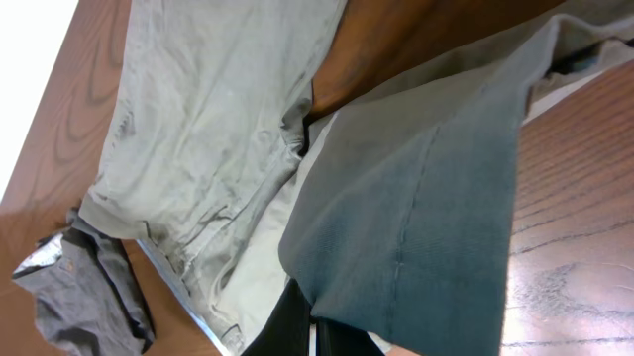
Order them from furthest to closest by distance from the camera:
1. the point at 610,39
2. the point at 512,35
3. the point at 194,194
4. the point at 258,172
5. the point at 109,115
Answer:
the point at 109,115, the point at 194,194, the point at 258,172, the point at 512,35, the point at 610,39

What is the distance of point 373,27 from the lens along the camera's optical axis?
24.5 cm

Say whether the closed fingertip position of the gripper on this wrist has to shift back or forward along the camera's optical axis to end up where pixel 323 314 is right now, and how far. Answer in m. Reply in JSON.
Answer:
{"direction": "back", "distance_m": 0.026}

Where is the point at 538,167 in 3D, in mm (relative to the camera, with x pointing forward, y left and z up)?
(210, -148, 6)

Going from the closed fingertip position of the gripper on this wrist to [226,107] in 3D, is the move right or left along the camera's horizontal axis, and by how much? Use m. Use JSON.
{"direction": "left", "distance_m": 0.093}

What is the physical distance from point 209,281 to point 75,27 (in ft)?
1.350

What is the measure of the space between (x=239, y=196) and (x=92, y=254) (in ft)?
1.133

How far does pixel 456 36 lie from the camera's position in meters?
0.218

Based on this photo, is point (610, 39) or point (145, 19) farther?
point (145, 19)

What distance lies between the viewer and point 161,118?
39.4 cm

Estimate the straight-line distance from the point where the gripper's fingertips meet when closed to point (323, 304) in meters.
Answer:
0.023

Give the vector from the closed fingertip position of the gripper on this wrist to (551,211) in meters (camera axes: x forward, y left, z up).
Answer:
(0.117, -0.158, 0.012)

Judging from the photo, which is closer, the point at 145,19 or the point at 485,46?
the point at 485,46

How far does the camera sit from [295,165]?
1.007ft

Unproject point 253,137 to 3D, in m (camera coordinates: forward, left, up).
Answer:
(0.330, 0.062, 0.040)

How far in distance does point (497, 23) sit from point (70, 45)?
1.846 ft

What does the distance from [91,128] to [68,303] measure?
340mm

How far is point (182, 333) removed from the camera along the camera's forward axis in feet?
1.623

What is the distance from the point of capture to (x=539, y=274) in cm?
22.3

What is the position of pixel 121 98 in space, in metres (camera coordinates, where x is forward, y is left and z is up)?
(0.425, 0.257, 0.104)

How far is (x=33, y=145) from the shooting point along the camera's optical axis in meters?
0.634

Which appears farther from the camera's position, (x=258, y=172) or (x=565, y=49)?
(x=258, y=172)

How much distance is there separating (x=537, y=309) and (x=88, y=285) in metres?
0.617

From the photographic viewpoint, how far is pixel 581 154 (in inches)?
7.77

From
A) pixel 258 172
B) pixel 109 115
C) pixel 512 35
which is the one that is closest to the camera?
pixel 512 35

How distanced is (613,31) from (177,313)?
56.6 cm

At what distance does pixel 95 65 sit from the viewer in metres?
0.454
